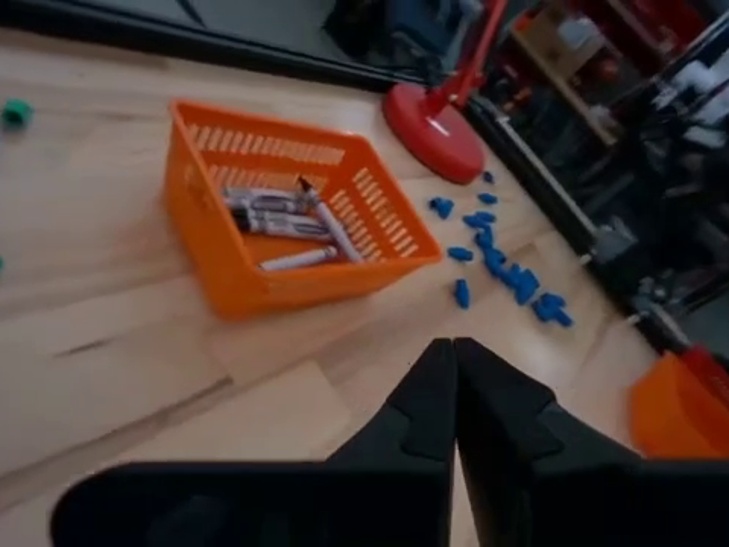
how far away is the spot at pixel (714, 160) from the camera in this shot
480mm.

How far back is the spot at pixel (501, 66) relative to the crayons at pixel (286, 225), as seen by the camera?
2309mm.

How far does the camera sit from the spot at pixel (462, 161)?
551mm.

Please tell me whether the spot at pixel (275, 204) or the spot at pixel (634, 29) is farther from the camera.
The spot at pixel (634, 29).

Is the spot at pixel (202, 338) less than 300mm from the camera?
Yes.

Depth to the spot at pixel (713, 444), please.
516mm.

